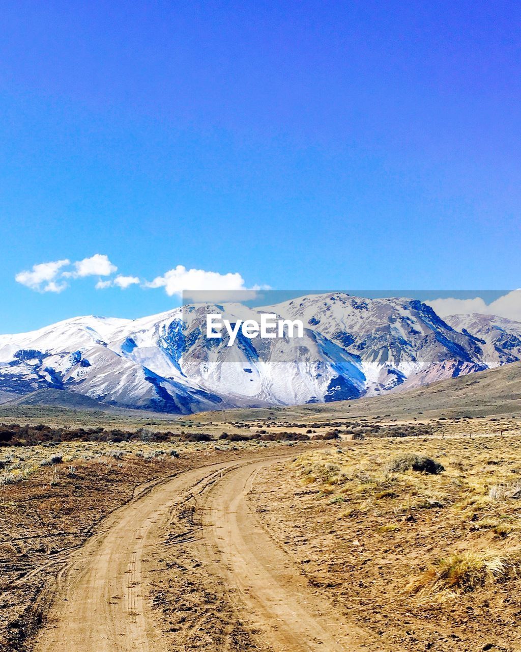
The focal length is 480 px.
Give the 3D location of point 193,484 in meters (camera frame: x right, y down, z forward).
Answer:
(-3.23, 7.62, 23.06)

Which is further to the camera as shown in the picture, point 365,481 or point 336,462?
point 336,462

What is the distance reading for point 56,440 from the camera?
4947 centimetres

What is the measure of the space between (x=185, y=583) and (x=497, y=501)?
7963mm

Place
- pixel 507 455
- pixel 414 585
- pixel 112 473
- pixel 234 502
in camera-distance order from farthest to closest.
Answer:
1. pixel 507 455
2. pixel 112 473
3. pixel 234 502
4. pixel 414 585

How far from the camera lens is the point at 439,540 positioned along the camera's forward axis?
10.5m

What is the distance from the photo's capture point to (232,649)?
267 inches

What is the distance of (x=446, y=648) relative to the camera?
657cm

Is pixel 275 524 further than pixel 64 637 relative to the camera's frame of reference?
Yes

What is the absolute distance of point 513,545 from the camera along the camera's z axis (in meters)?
9.05

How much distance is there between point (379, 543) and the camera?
11.2 metres

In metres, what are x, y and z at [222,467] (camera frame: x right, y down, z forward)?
(-2.51, 9.21, 31.19)

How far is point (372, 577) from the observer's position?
31.0 ft

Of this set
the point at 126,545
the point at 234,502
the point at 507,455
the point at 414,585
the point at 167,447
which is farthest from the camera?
the point at 167,447

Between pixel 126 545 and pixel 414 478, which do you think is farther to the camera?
pixel 414 478

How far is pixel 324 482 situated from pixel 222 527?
641 cm

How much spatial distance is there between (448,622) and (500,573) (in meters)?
1.47

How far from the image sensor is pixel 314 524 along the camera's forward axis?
13.7m

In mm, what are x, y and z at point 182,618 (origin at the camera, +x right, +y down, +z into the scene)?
(-1262, 4754, 7777)

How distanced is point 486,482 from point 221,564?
9.78 metres

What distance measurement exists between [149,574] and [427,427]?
74.9m

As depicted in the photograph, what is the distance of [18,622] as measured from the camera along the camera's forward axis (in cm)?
763

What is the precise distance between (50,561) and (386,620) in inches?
299
